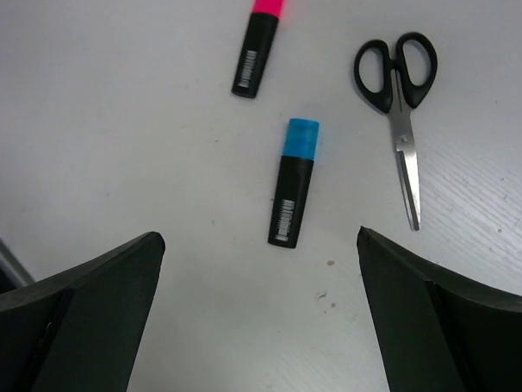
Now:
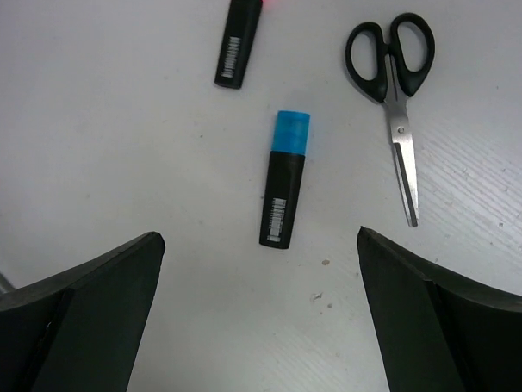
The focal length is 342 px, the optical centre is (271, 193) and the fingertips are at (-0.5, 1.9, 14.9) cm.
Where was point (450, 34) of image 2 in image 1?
[454, 53]
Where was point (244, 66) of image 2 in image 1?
[259, 77]
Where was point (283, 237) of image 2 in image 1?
[291, 237]
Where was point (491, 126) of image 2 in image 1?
[490, 137]
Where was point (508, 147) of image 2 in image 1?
[507, 158]
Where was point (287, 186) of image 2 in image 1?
[296, 189]
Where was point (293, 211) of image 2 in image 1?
[301, 213]
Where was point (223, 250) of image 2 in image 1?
[233, 248]
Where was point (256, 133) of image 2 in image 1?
[268, 139]
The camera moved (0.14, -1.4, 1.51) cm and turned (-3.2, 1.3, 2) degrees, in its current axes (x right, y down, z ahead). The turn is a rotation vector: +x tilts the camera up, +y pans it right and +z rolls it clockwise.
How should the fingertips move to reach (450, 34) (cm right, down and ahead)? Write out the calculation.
In image 1: (454, 53)
Lens distortion: small
With the camera's turn undone = (454, 53) rotated by (3.2, -1.3, -2) degrees = (443, 26)
Disparity in y = 26 - 34 = -8 px, too small to triangulate
Depth ≈ 25.1 cm
Right of the camera ≈ 13.4 cm
Down from the camera ≈ -11.8 cm
Offset = (right, down, depth) - fingertips = (13.4, -11.8, 25.1) - (-0.5, 1.9, 14.9) = (13.9, -13.7, 10.2) cm
Would closing now pinch that exact spot? no
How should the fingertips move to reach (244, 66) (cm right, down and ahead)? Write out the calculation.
In image 1: (259, 77)
Lens distortion: small
With the camera's turn undone = (259, 77) rotated by (3.2, -1.3, -2) degrees = (246, 56)
Disparity in y = 56 - 66 = -10 px
Pixels from centre = 56 - 193 = -137 px
Depth = (focal length * move down - pixels from centre * move ahead) / disparity = (342 * (-1.4) - (-137) * 1.51) / (-10) = (-478.8 - (-206.87)) / (-10) = -271.93 / (-10) = 27.2 cm
Right of the camera = (x - centre x) * depth / focal length = (244 - 271) * 27.2 / 342 = -2.1 cm
Down from the camera = (y - centre y) * depth / focal length = (66 - 193) * 27.2 / 342 = -10.1 cm
Offset = (right, down, depth) - fingertips = (-2.1, -10.1, 27.2) - (-0.5, 1.9, 14.9) = (-1.6, -12.0, 12.3) cm
Would closing now pinch that exact spot? no
